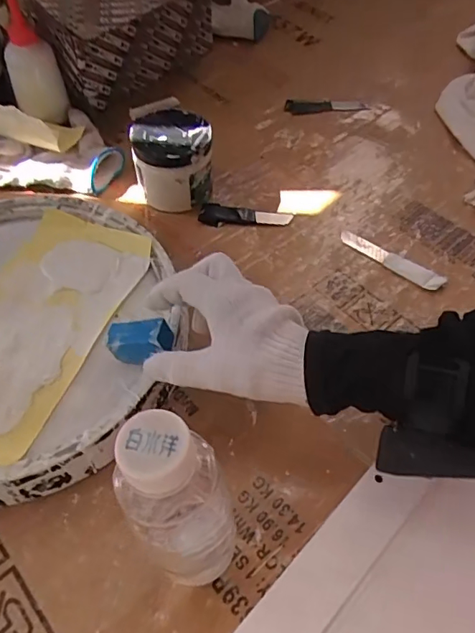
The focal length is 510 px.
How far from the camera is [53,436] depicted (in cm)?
37.7

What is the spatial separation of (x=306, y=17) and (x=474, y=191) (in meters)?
0.479

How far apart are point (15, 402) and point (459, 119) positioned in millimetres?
617

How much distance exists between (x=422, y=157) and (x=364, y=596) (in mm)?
486

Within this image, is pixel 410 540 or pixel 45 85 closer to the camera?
pixel 410 540

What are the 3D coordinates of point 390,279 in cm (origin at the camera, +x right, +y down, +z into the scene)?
(15.4, -3.7, 50.9)

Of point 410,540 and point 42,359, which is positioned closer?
point 410,540

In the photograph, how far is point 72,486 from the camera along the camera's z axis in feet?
1.253

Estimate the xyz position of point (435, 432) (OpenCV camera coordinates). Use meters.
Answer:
(0.124, 0.073, 0.318)

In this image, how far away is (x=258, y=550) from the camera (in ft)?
1.170

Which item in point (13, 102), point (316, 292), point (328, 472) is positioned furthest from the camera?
point (13, 102)

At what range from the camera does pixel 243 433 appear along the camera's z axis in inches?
16.13

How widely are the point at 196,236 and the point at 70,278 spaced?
141 millimetres

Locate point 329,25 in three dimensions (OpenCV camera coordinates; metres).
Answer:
(0.162, -0.513, 0.893)

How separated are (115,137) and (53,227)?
206mm

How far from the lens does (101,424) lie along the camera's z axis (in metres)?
0.376

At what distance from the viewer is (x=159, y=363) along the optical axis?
36.6 cm

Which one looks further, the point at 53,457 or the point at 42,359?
the point at 42,359

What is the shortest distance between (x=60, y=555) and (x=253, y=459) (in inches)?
6.02

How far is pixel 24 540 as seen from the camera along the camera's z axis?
36.0 cm

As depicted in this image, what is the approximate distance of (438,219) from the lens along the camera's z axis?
560 mm

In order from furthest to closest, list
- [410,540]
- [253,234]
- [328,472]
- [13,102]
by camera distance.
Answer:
[13,102] → [253,234] → [328,472] → [410,540]

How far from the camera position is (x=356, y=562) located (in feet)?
1.131
